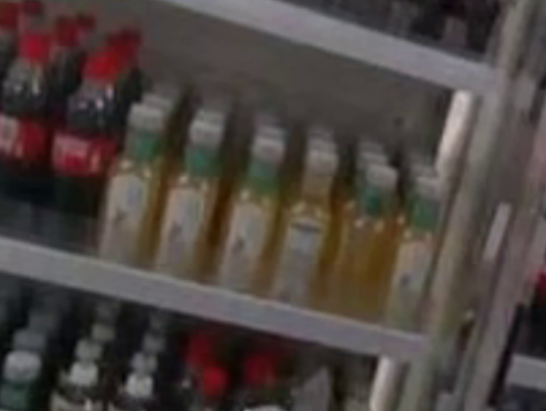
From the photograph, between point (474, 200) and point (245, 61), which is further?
point (245, 61)

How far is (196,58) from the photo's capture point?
1362 mm

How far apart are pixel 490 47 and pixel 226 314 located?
471 millimetres

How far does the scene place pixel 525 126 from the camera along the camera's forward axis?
1.021m

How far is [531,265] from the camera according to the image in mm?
1034

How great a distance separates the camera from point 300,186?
1.140 m

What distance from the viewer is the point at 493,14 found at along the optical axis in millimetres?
1120

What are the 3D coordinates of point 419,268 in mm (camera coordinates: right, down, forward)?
(190, 81, 1149)

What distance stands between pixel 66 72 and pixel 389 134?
1.678 ft

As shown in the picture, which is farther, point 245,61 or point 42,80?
point 245,61

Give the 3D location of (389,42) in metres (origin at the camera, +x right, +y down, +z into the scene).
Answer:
(0.142, -0.197, 1.072)

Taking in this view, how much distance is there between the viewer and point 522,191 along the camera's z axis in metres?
1.018

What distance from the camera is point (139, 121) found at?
1115mm

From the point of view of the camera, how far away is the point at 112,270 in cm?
112.4

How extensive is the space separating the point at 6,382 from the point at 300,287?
36.3 cm

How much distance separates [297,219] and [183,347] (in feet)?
0.940

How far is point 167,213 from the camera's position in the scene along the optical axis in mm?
1139

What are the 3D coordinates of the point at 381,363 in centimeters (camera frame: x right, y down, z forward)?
(16.8, 24.0, 137.3)

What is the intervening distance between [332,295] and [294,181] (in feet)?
0.511

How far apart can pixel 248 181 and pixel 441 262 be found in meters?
0.266
